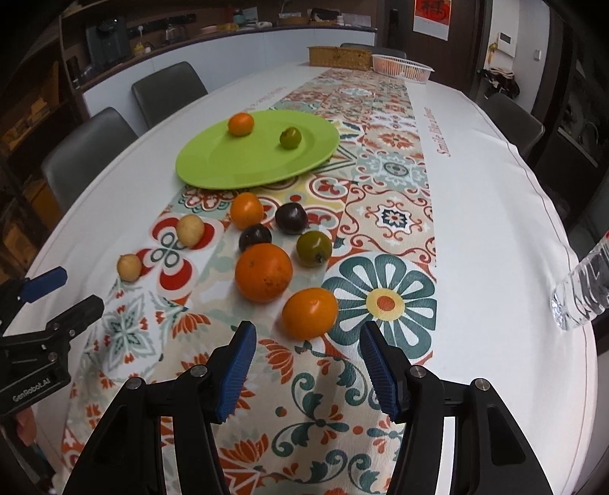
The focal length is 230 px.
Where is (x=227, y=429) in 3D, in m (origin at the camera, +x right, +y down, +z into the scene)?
(-0.053, 0.109, 0.118)

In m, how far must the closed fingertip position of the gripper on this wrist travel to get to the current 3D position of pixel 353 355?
0.04

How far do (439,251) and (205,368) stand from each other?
204 mm

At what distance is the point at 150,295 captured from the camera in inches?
6.85

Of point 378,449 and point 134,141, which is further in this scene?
point 134,141

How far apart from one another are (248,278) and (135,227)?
18.9cm

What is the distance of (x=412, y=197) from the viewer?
0.23 m

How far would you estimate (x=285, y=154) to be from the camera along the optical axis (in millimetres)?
274

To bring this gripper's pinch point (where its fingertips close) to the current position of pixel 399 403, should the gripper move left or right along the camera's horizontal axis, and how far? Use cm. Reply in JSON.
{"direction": "right", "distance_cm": 2.9}

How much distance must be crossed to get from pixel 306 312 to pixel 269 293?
28 millimetres

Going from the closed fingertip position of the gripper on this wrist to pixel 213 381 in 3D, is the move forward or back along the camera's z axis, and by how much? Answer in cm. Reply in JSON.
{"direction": "back", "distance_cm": 5.7}

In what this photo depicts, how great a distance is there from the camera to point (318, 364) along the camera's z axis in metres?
0.14

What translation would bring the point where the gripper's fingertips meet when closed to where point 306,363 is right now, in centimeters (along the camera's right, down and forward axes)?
(-0.2, 3.0, 1.6)

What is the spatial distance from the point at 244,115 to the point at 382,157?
0.688ft

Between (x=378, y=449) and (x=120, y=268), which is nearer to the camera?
(x=378, y=449)

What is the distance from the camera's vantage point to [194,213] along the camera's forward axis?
0.751 feet

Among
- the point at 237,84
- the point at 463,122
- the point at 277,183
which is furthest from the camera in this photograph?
the point at 237,84

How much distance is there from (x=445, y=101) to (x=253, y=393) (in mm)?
846

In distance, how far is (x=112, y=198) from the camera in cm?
26.5

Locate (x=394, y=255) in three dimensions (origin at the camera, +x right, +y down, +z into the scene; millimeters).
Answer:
(74, -6, 192)

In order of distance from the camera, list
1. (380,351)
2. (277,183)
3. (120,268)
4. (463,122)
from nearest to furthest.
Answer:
(380,351), (120,268), (277,183), (463,122)

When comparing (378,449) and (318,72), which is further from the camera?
(318,72)

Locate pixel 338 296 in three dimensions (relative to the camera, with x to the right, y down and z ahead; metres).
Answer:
(0.023, 0.026, 0.172)

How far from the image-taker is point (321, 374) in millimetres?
141

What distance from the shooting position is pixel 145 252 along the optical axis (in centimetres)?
20.0

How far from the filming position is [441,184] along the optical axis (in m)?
0.25

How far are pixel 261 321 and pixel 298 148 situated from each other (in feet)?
0.74
